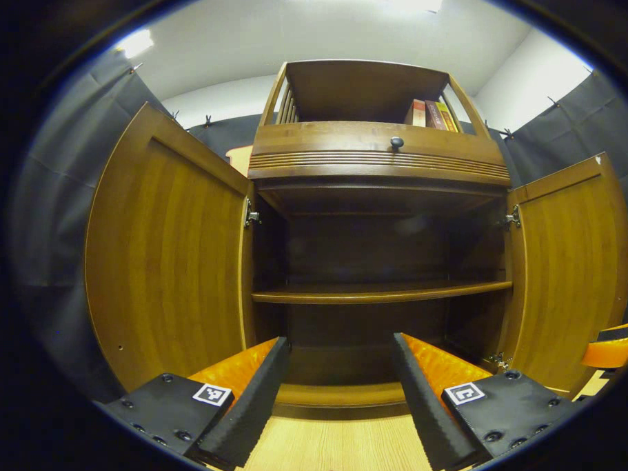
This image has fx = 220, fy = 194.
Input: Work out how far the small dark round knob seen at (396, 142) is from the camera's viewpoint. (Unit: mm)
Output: 355
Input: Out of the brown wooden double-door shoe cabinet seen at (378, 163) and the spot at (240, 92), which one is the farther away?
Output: spot at (240, 92)
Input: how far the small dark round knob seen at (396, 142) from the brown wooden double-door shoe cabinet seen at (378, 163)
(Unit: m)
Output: 0.061
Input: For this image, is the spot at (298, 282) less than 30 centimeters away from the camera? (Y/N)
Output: N.
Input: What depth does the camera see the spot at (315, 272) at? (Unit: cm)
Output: 66.7
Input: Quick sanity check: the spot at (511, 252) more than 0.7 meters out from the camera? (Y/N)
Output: N.
